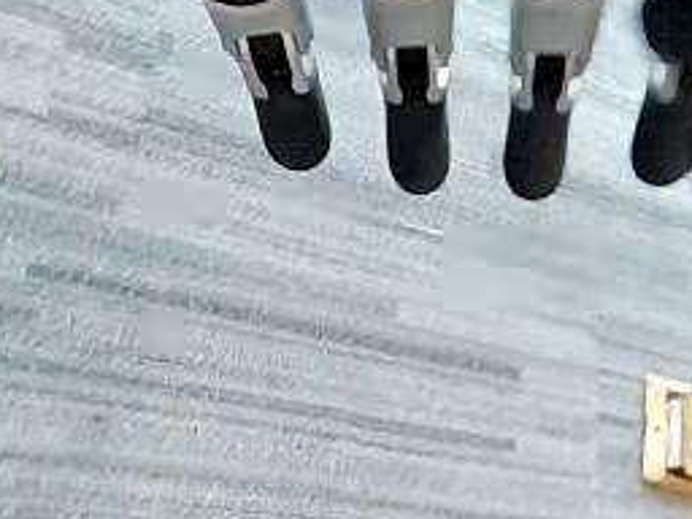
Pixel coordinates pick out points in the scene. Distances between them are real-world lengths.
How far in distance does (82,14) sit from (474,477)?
46.5 cm

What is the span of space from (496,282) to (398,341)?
11.2 centimetres

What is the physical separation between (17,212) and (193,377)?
0.160 metres

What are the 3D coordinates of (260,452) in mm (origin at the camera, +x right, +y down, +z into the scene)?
(-61, 145, 653)

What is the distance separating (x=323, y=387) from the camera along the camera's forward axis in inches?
26.79

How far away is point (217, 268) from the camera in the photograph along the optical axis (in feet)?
2.237

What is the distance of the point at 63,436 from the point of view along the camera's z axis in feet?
2.029

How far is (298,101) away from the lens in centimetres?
17.0

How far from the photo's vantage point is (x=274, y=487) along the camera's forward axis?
649 mm

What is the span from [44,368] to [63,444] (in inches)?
2.06

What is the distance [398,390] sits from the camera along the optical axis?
0.699 meters

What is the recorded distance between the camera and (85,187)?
2.199ft

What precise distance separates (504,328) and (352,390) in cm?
15.2

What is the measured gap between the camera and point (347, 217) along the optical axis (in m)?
0.727

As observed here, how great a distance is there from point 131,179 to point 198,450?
0.670 feet

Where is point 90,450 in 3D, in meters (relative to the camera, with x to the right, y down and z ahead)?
(-0.166, 0.131, 0.621)

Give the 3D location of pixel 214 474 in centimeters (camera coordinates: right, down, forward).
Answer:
(-9.1, 15.6, 64.0)

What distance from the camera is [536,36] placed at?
0.468 feet
